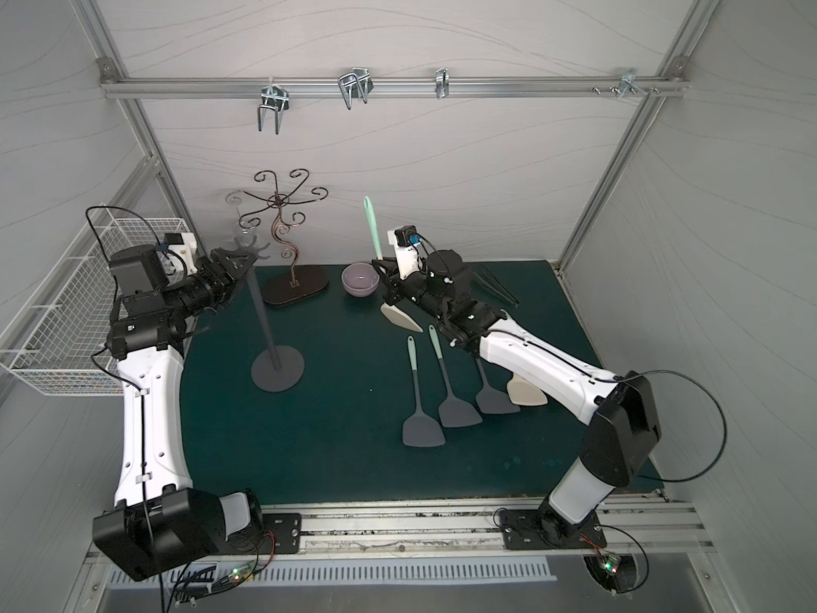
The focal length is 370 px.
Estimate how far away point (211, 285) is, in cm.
61.1
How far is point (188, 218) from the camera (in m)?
1.097
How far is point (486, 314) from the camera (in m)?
0.604
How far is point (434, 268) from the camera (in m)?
0.586
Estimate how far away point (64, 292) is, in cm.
64.2
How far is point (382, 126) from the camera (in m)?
0.909
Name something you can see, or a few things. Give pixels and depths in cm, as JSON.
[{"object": "clear wine glass", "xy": [234, 197], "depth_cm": 93.7}, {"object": "metal kitchen tongs", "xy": [515, 302], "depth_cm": 114.3}]
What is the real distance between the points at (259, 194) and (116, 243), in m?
0.346
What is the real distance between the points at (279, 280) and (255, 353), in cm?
26.1
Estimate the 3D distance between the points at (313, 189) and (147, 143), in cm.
41.5
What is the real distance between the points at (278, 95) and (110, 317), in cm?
56.8
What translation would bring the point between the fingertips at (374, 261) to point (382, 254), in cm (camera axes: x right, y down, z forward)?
1.7, -1.3, -1.7
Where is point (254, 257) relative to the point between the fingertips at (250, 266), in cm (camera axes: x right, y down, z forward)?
1.6, -1.3, -3.3
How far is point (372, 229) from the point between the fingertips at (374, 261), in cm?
7.2
